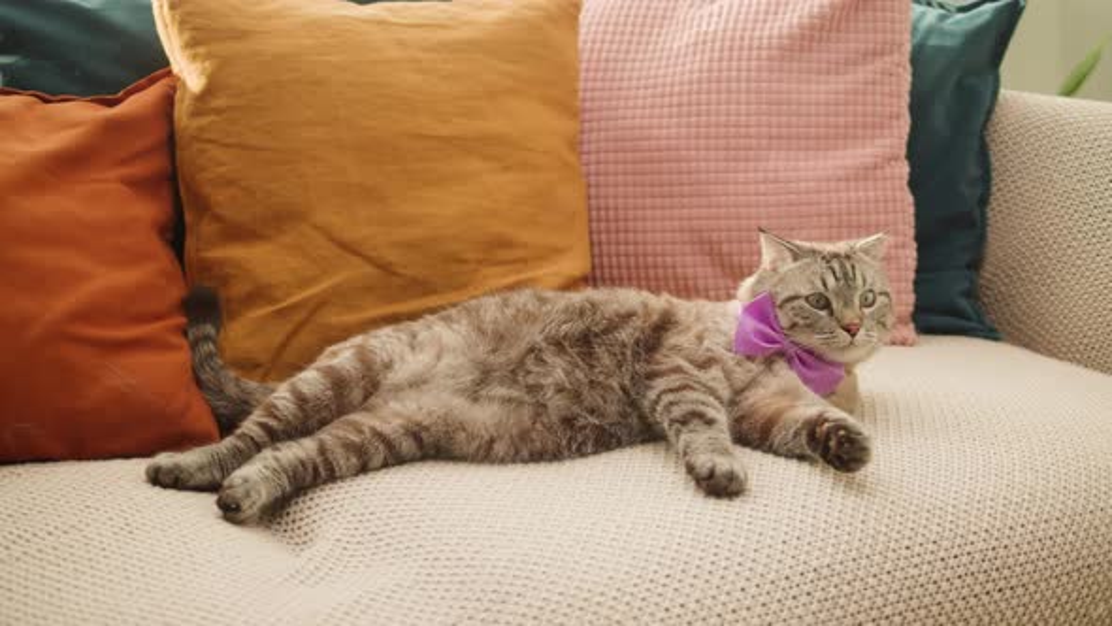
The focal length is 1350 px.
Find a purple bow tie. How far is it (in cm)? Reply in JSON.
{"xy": [777, 342], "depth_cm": 103.5}
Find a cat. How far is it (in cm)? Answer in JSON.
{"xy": [560, 383], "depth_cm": 102.5}
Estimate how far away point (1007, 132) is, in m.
1.232
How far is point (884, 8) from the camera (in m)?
1.166
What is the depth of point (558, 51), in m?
1.116
